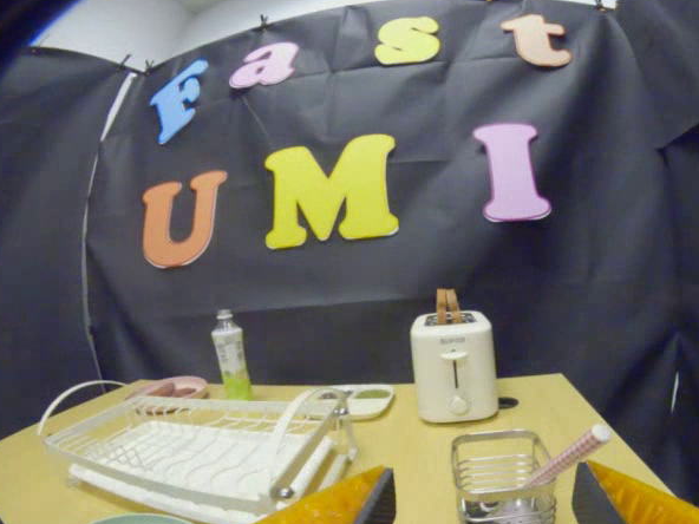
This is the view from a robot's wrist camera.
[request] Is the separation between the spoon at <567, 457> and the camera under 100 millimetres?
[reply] No
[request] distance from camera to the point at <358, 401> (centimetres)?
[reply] Roughly 63.5 centimetres
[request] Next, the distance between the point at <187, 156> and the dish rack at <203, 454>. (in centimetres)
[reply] Roughly 97.9 centimetres
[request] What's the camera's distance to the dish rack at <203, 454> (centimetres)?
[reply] Roughly 42.2 centimetres
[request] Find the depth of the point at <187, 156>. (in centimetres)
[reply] Roughly 107.4 centimetres
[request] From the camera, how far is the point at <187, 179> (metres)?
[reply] Roughly 1.062 metres
